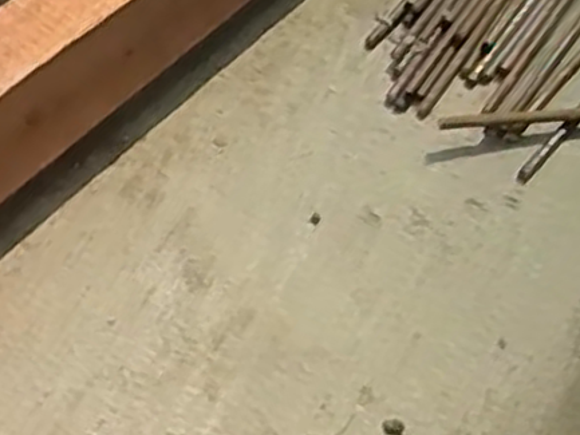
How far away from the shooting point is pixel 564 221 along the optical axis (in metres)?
0.53

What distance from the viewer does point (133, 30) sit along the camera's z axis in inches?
20.57

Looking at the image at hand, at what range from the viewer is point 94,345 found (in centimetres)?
50.3

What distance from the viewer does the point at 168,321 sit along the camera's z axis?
50.8 cm

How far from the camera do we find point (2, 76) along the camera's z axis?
481 mm

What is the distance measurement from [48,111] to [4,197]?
0.05m

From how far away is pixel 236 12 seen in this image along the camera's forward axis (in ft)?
1.89

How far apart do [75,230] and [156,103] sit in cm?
9.1

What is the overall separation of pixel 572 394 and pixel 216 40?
282 mm

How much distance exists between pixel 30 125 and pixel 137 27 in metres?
0.08

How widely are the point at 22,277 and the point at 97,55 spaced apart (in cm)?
12.3

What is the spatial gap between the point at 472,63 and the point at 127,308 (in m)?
0.25

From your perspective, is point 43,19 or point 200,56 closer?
point 43,19

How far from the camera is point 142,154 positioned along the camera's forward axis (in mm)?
564

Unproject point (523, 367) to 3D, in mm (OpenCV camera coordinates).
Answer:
(117, 76, 495)

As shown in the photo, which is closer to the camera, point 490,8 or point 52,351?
point 52,351

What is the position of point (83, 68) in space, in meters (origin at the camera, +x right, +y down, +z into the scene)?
(-0.106, -0.077, 0.510)

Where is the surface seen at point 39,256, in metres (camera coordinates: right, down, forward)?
(-0.134, 0.021, 0.531)

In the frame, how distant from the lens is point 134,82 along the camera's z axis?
0.55 m

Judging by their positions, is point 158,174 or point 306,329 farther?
point 158,174

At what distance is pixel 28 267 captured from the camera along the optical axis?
1.732 ft
